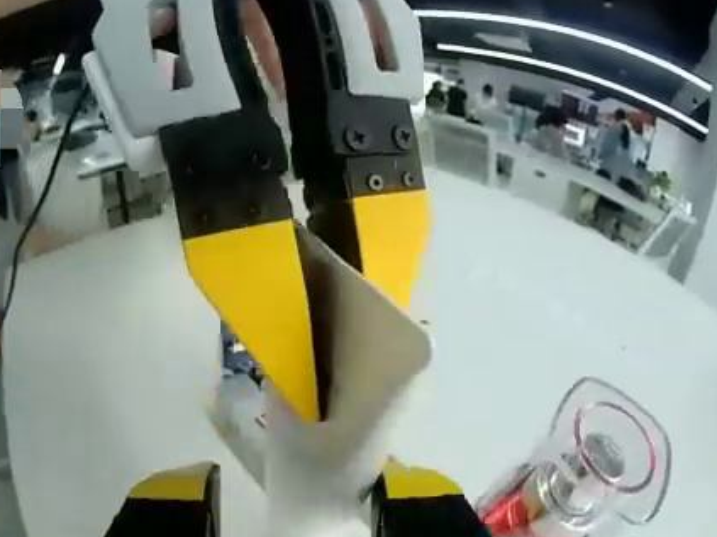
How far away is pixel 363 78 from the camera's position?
2.92 inches

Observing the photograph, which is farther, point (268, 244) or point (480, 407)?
point (480, 407)

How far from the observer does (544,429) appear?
263mm

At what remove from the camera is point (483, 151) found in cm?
178.5

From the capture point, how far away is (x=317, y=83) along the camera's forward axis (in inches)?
2.91

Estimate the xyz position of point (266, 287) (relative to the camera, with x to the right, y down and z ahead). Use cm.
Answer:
(-1.7, 0.3, 6.4)

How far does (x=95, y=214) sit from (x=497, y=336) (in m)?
1.818

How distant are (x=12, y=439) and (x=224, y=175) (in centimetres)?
30.4

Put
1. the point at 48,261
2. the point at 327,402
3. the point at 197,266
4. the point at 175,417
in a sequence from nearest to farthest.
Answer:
the point at 197,266 → the point at 327,402 → the point at 175,417 → the point at 48,261

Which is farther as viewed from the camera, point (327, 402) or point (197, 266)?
point (327, 402)

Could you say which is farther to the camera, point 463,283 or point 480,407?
point 463,283

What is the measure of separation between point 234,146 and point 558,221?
100.6 centimetres

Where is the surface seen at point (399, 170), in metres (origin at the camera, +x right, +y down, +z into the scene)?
(0.010, -0.022, 0.079)

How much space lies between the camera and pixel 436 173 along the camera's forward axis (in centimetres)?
110.8

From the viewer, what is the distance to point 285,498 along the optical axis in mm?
102

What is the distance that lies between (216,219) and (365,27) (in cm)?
6.0

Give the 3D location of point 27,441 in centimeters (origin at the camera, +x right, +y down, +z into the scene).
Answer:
(-25.3, 13.0, 16.5)

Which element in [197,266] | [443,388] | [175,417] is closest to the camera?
[197,266]

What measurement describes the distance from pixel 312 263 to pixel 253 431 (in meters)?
0.170

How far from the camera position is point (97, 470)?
16.9 cm

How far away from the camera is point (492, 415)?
27.4 cm

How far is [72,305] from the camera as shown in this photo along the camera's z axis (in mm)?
322
